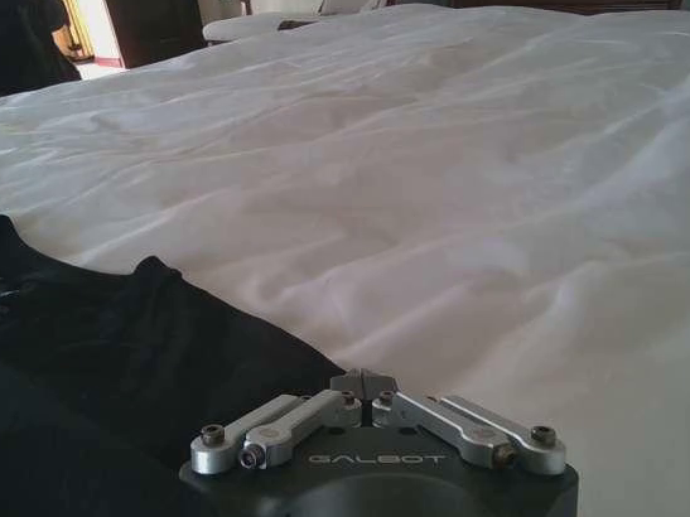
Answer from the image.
Operator: How long would a straight line from point (400, 179) to the black sleeve @ (128, 343) be (millimetres)? Roughly is fine.
Robot: 254 millimetres
Operator: the black sleeve @ (128, 343) or point (88, 250) nearer to camera
Robot: the black sleeve @ (128, 343)
Operator: Which of these two is further from the camera: point (497, 196), point (37, 38)?
Robot: point (37, 38)
